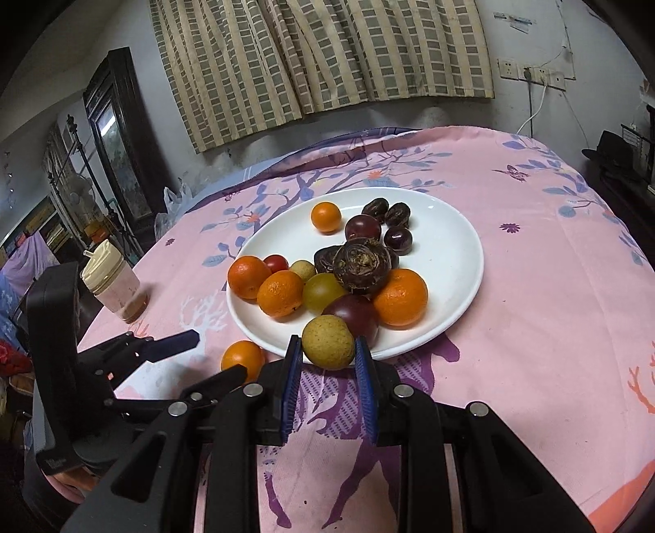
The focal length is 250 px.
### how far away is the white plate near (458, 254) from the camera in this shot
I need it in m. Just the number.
0.221

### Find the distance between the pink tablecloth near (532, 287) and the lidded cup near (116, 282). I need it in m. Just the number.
0.512

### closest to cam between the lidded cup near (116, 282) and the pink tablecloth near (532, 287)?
pink tablecloth

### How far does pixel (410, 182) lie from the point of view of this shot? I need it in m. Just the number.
0.375

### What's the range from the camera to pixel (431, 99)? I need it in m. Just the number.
0.759

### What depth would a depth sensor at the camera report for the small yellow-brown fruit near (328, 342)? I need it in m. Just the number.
0.121

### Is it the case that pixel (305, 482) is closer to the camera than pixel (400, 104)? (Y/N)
Y.

